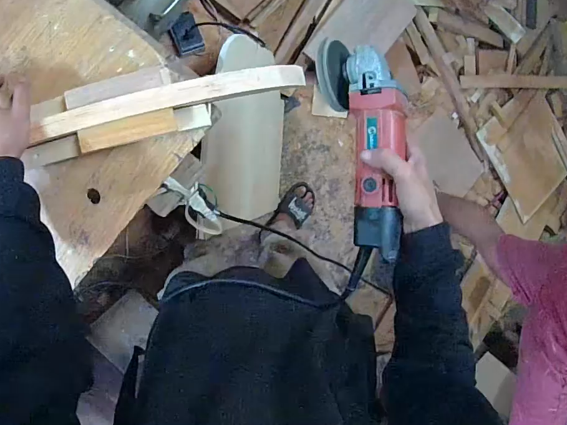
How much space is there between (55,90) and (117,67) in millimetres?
85

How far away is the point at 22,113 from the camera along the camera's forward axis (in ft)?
1.12

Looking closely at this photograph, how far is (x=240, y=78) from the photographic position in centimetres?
39.6

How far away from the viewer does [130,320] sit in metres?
0.92

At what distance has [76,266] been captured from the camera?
1.436 feet

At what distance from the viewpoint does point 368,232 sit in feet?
1.41

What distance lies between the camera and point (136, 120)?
390 mm

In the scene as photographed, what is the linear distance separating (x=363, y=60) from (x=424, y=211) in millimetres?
186

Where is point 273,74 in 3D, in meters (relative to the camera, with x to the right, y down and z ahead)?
(-0.007, -0.153, 0.409)

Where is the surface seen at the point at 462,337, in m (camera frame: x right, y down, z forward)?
(0.203, 0.134, 0.376)

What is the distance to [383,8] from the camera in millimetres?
1098

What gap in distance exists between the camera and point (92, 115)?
37.1 cm

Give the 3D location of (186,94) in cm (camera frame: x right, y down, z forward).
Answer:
(-10.1, -12.7, 38.7)

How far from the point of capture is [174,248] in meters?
1.20
